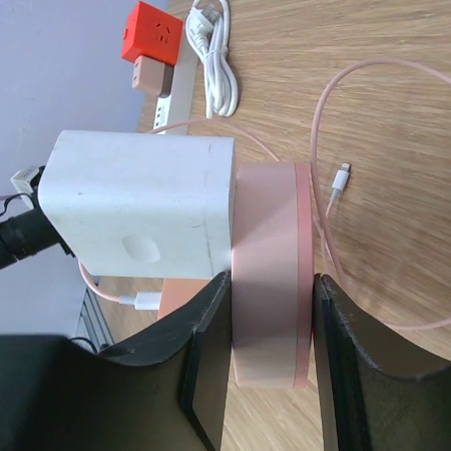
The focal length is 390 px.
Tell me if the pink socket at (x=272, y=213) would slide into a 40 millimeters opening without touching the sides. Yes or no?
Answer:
yes
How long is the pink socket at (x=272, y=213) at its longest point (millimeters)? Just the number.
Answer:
84
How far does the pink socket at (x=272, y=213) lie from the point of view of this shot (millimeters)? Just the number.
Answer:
133
